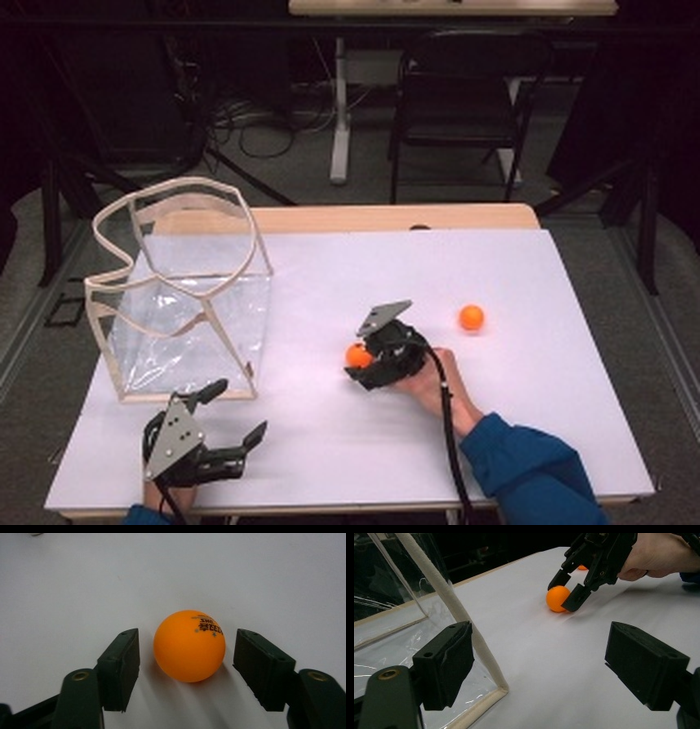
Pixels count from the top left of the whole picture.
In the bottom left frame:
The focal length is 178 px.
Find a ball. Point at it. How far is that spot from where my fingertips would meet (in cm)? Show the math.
Where the fingertips would meet: at (186, 641), depth ≈ 11.2 cm
Ball: at (189, 646), depth ≈ 8.4 cm
Ahead = object depth - fingertip depth = 8.4 - 11.2 = -2.8 cm
Right of the fingertips ≈ -0.1 cm
Down from the fingertips ≈ 0.1 cm
Total distance = √(ahead² + right² + down²) = √((-2.8)² + (-0.1)² + 0.1²) = 2.8 cm
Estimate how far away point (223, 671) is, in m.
0.12
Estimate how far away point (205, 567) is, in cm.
15.0
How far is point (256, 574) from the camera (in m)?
0.15
